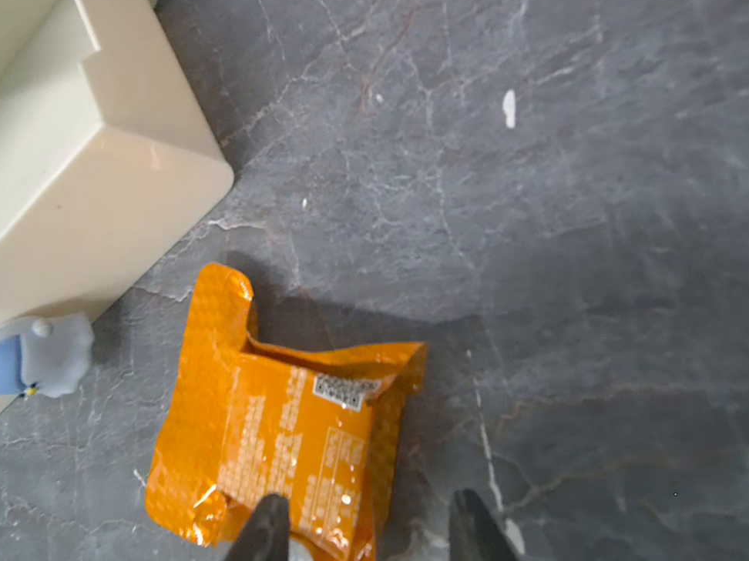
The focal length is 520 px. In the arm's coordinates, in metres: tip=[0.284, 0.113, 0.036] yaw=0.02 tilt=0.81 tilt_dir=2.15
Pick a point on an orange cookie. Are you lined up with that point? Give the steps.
Orange cookie: pixel (278, 418)
Going straight down, the gripper lands at: (435, 470)
Gap right in the picture ~ -0.033 m
Gap up in the picture ~ 0.010 m
Picture right, in the arm's axes = (cos(yaw), sin(yaw)) = (cos(0.02), sin(0.02)) = (1.000, 0.020)
Picture up, in the arm's axes = (-sin(yaw), cos(yaw)) = (-0.020, 1.000)
Move = gap right * picture right + gap up * picture up = -0.033 * (1.000, 0.020) + 0.010 * (-0.020, 1.000) = (-0.033, 0.009) m
Target = tip + move = (0.284, 0.113) + (-0.033, 0.009) = (0.251, 0.122) m
Distance to move = sqrt((-0.033)**2 + 0.009**2) = 0.034 m
Lined up (within 0.02 m)? 0.034 >= 0.02, so no
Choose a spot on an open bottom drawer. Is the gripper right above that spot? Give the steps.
Open bottom drawer: pixel (158, 131)
Going straight down, the gripper lands at: (435, 470)
Gap right in the picture ~ -0.063 m
Gap up in the picture ~ 0.077 m
Picture right, in the arm's axes = (cos(yaw), sin(yaw)) = (cos(0.02), sin(0.02)) = (1.000, 0.020)
Picture up, in the arm's axes = (-sin(yaw), cos(yaw)) = (-0.020, 1.000)
Move = gap right * picture right + gap up * picture up = -0.063 * (1.000, 0.020) + 0.077 * (-0.020, 1.000) = (-0.065, 0.076) m
Target = tip + move = (0.284, 0.113) + (-0.065, 0.076) = (0.219, 0.189) m
Distance to move = sqrt((-0.065)**2 + 0.076**2) = 0.100 m
Lined up (within 0.02 m)? 0.100 >= 0.02, so no
